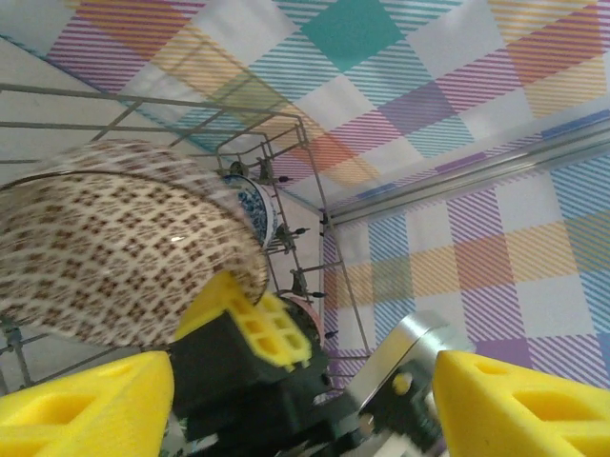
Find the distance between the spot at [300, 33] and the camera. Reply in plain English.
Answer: The spot at [300, 33] appears at a camera distance of 43 centimeters.
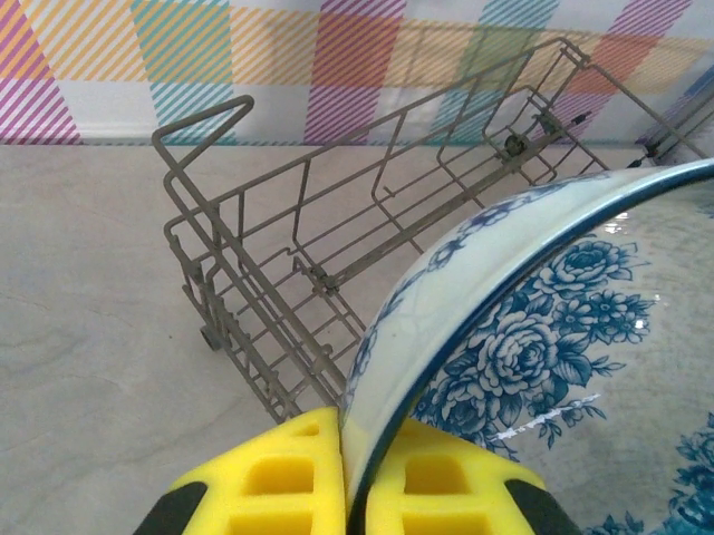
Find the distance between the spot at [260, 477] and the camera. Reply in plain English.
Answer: The spot at [260, 477] appears at a camera distance of 7 centimeters.
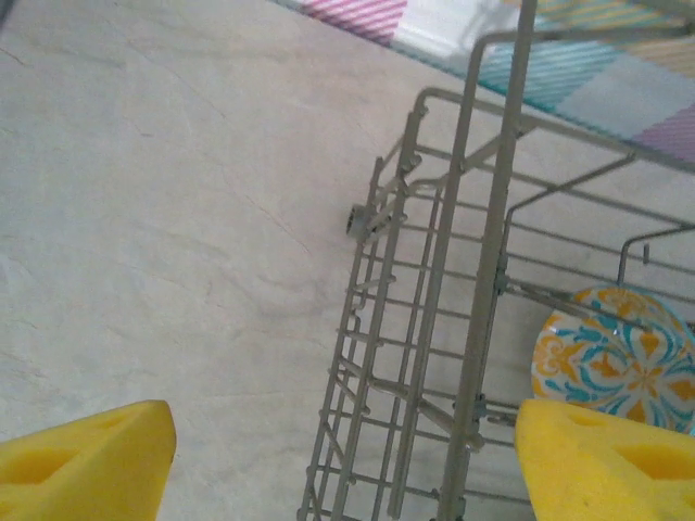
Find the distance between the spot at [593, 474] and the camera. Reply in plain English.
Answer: The spot at [593, 474] appears at a camera distance of 7 centimeters.
